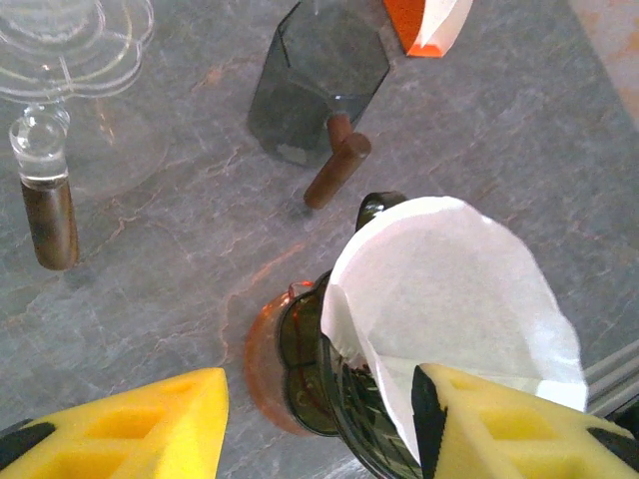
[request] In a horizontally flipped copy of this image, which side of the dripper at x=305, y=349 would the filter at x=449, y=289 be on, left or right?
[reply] left
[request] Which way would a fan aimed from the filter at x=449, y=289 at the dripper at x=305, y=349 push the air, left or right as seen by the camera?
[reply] left
